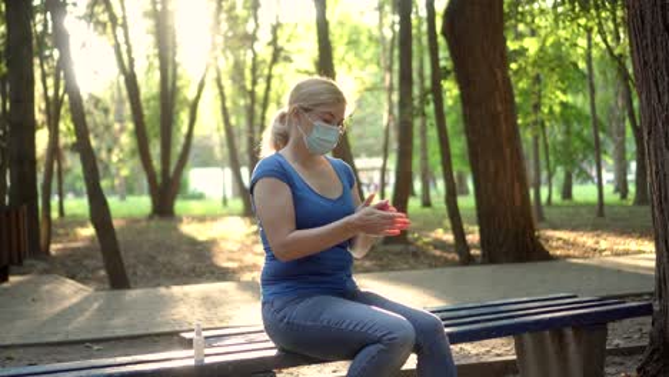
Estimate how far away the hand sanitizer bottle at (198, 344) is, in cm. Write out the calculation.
Edges: (197, 323), (199, 365)
Physical size ~ 17.5 cm
Apparent size = sqrt((199 - 197)**2 + (365 - 323)**2) = 42 px
Focal length ~ 990 px
Distance from the camera = focal length * physical size / apparent size = 990 * 17.5 / 42 = 412.5 cm
